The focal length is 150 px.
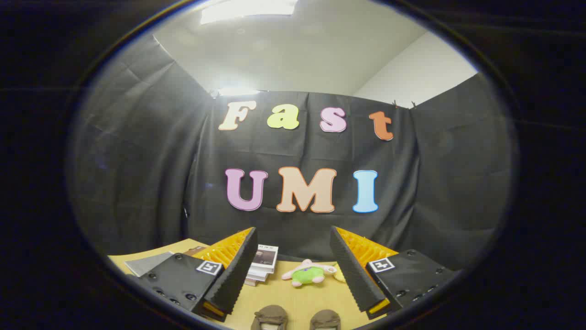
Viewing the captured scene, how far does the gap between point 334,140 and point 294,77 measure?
1980 mm

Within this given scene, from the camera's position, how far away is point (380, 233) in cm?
80.0

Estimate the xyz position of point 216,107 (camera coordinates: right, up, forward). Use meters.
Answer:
(-0.785, 0.711, 1.198)

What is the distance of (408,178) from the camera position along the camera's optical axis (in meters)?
0.879

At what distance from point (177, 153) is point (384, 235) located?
1.604m

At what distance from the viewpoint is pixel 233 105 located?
1.187 m

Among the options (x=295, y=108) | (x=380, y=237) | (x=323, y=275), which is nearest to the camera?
(x=323, y=275)

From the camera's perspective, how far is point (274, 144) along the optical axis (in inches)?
41.21

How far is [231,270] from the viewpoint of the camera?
0.066 meters

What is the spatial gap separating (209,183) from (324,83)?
8.510 feet

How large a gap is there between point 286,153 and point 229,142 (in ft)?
1.596

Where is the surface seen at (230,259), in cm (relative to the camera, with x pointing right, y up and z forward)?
(-4.7, -7.2, 8.1)

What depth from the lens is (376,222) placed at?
82.2 centimetres

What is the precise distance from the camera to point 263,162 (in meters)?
1.016

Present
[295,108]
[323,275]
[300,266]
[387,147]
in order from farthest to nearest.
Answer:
[295,108] → [387,147] → [300,266] → [323,275]

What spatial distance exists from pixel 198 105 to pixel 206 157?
1.921 ft

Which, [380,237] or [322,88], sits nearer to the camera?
[380,237]

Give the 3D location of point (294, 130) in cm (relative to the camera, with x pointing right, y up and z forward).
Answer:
(-1.7, 33.5, 106.1)

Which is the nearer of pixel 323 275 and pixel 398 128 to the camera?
pixel 323 275

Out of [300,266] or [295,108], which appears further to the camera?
[295,108]

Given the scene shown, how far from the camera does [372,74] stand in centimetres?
180.1

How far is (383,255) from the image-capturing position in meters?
0.078

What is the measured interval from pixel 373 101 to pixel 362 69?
142.2 centimetres
